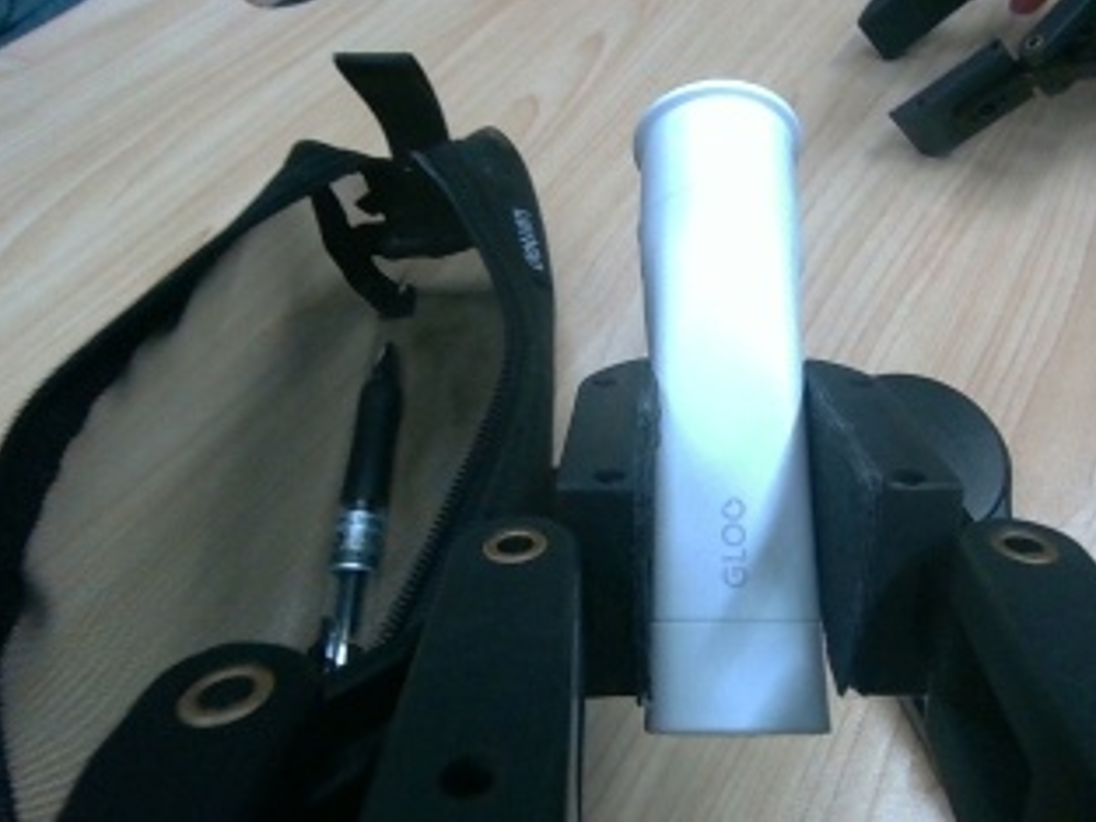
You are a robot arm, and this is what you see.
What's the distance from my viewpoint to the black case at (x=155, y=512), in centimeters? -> The camera is 21.1 centimeters from the black case at (x=155, y=512).
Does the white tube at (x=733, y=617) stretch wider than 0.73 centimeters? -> yep
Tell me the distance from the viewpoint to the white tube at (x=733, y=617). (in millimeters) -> The white tube at (x=733, y=617) sits about 87 millimeters away.
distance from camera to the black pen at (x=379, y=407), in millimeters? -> Roughly 215 millimeters.
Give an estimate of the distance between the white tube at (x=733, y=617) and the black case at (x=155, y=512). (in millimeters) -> I get 194 millimeters.
